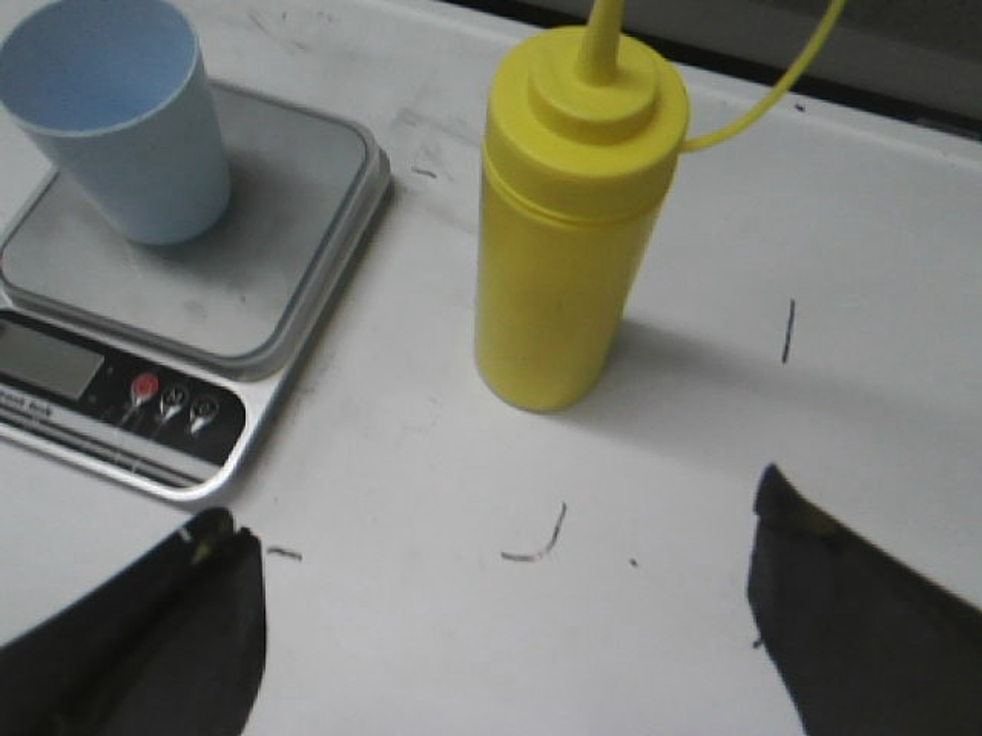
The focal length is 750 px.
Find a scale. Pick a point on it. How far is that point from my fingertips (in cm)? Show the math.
Where the fingertips would meet: pixel (505, 557), depth ≈ 11.7 cm
Scale: pixel (148, 359), depth ≈ 33.7 cm
Ahead = object depth - fingertip depth = 33.7 - 11.7 = 22.0 cm
Right of the fingertips ≈ -15.3 cm
Down from the fingertips ≈ -2.8 cm
Total distance = sqrt(ahead^2 + right^2 + down^2) = sqrt(22.0^2 + (-15.3)^2 + (-2.8)^2) = 26.9 cm
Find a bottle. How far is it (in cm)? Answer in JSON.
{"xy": [588, 108], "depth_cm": 21.3}
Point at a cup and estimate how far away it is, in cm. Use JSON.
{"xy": [103, 80], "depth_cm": 31.7}
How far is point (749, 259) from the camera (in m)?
0.405
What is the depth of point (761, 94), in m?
0.462
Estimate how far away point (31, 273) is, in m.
0.340
